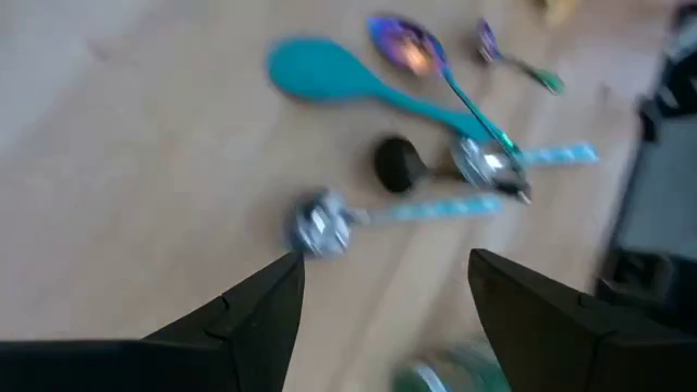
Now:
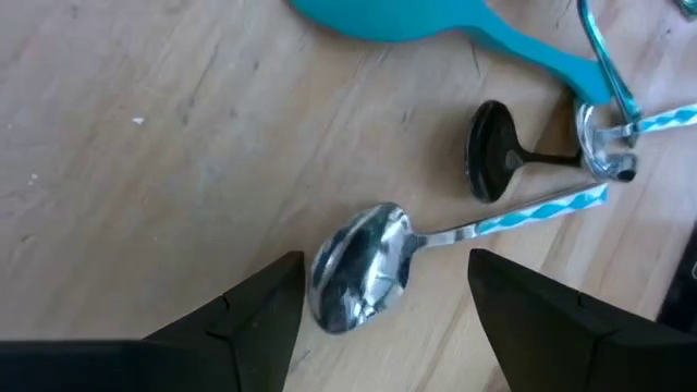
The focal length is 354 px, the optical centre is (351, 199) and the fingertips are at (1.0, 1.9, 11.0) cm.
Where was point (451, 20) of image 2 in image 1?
[363, 91]
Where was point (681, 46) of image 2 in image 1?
[550, 109]
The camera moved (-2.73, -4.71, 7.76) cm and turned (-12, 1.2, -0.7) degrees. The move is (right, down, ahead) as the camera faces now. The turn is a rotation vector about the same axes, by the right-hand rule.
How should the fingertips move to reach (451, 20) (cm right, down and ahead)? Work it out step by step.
Match in image 1: (363, 91)
Lens distortion: small
Without the rotation = (363, 91) rotated by (12, -1.2, 0.7) degrees = (358, 3)
Shift in x = 358 − 451 = -93 px
Pixels from centre = 358 − 351 = 7 px
Depth = (focal length × move right − pixels from centre × move ahead) ÷ shift = (354 × (-2.73) − 7 × 7.76) ÷ (-93) = (-966.42 − 54.32) ÷ (-93) = -1020.74 ÷ (-93) = 11.0 cm
Right of the camera = (x − centre x) × depth ÷ focal length = (451 − 351) × 11.0 ÷ 354 = 3.1 cm
Down from the camera = (y − centre y) × depth ÷ focal length = (20 − 199) × 11.0 ÷ 354 = -5.6 cm
Offset = (right, down, depth) − fingertips = (3.1, -5.6, 11.0) − (1.0, 1.9, 11.0) = (2.1, -7.5, 0.0) cm
Would closing now pinch that exact spot? no
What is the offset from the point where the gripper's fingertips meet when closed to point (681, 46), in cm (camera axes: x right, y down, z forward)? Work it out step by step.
Match in image 1: (550, 109)
Lens distortion: small
Without the rotation = (550, 109) rotated by (12, -1.2, 0.7) degrees = (557, 29)
Shift in x = 557 − 681 = -124 px
Pixels from centre = 557 − 351 = 206 px
Depth = (focal length × move right − pixels from centre × move ahead) ÷ shift = (354 × (-2.73) − 206 × 7.76) ÷ (-124) = (-966.42 − 1598.56) ÷ (-124) = -2564.98 ÷ (-124) = 20.7 cm
Right of the camera ≈ 19.5 cm
Down from the camera ≈ -9.1 cm
Offset = (right, down, depth) − fingertips = (19.5, -9.1, 20.7) − (1.0, 1.9, 11.0) = (18.5, -11.0, 9.7) cm
Would closing now pinch that exact spot? no
